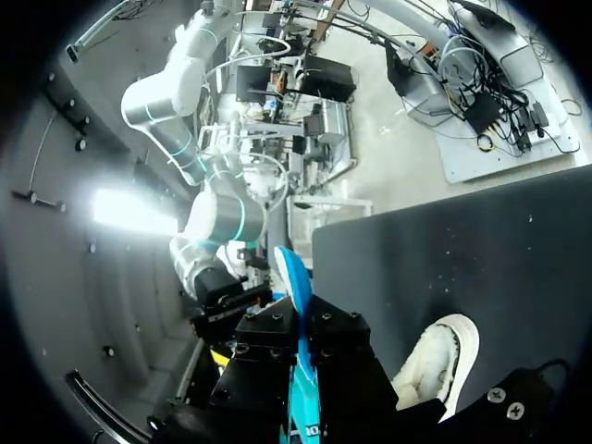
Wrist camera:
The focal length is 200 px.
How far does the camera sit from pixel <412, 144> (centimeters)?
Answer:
104.7
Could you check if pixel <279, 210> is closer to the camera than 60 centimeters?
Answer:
No
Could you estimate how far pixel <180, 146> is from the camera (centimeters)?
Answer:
42.2
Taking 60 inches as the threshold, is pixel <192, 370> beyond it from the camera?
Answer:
Yes
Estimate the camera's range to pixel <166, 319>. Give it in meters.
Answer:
3.366
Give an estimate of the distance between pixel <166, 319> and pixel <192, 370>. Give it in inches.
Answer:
52.6
